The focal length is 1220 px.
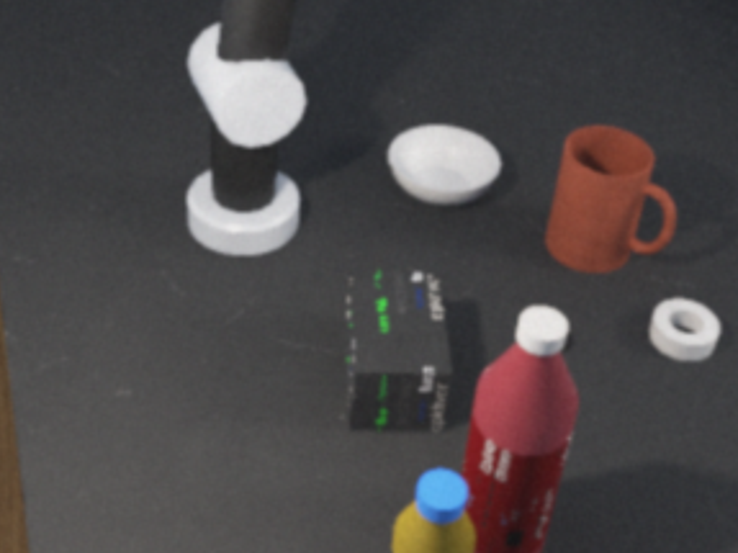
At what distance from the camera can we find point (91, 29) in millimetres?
1395

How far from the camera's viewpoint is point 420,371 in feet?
3.068

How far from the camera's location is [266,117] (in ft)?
3.384

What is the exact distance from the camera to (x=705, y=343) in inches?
41.35

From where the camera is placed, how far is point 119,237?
112.7cm

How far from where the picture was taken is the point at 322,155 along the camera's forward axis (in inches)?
49.04

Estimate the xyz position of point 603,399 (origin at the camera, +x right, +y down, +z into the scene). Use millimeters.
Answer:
(194, 102, 1019)

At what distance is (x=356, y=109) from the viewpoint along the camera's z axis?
131.4 centimetres

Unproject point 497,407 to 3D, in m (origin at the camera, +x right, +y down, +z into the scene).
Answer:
(0.083, 0.084, 0.792)

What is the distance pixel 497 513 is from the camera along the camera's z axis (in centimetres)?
84.3
